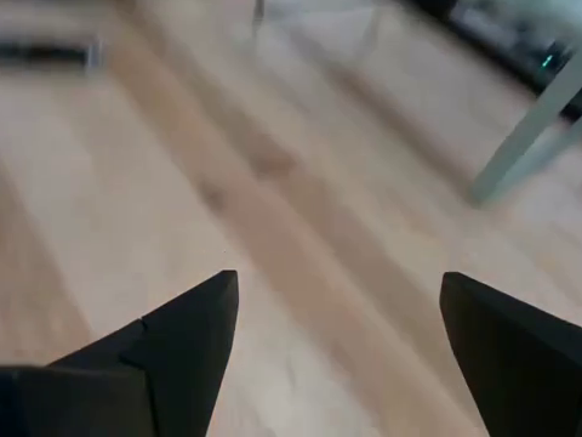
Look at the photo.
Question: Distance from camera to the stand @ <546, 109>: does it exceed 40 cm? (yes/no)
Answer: No.

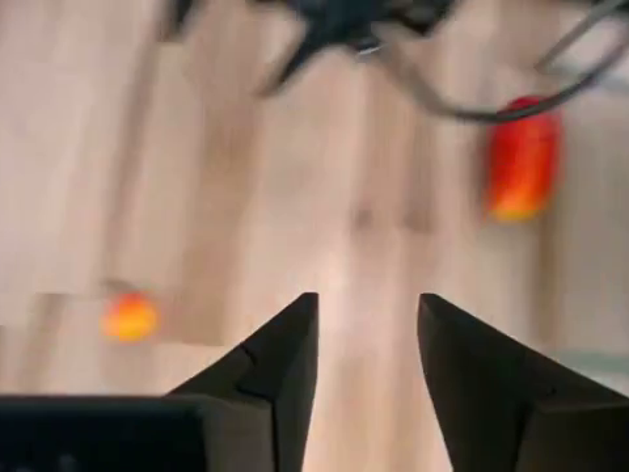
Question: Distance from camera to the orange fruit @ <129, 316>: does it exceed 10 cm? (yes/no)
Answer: Yes.

